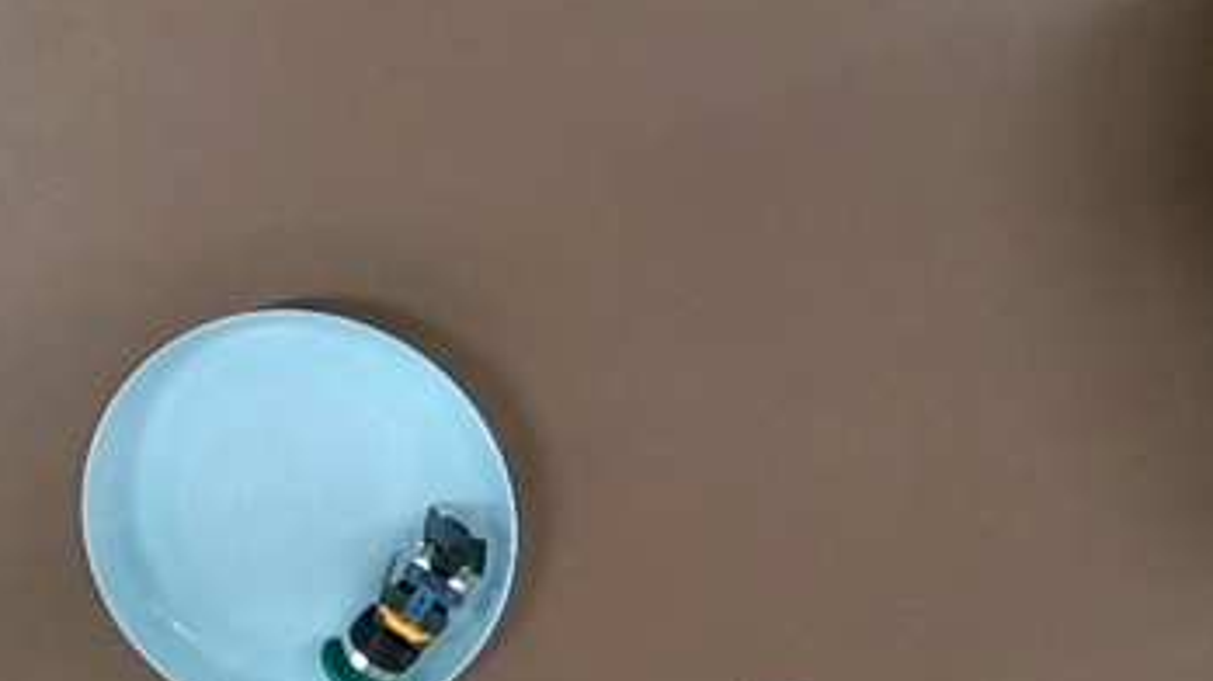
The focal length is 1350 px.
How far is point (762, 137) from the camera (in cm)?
52.8
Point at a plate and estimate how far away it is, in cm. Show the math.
Location: (272, 456)
Edge pixels: (85, 521), (516, 521)
Size in pixels = 516 - 85 = 431 px
Real size ≈ 18.4 cm
Depth = focal length · real size / size in pixels = 1350 · 18.4 / 431 = 57.6 cm
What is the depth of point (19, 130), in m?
0.567
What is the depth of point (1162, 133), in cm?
50.8
